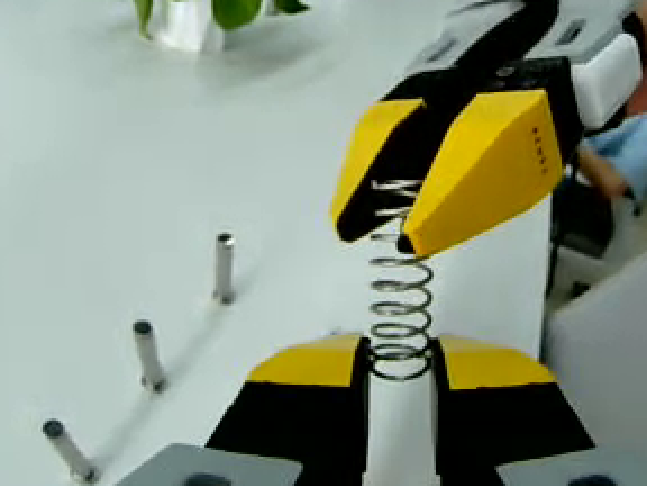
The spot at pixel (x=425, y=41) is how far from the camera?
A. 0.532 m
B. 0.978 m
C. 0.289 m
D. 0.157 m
B
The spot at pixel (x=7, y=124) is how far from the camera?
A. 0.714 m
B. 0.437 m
B
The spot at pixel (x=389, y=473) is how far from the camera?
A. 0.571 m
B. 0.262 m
B
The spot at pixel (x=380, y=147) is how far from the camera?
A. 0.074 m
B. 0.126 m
B
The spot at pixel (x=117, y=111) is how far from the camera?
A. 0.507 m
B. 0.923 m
A
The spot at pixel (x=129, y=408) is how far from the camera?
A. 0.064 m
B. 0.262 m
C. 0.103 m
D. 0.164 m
B
